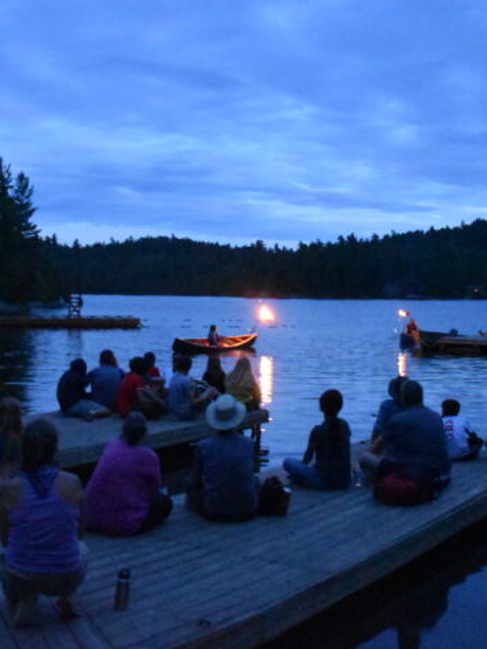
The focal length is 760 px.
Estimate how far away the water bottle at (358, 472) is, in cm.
1120.7
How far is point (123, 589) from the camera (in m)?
6.23
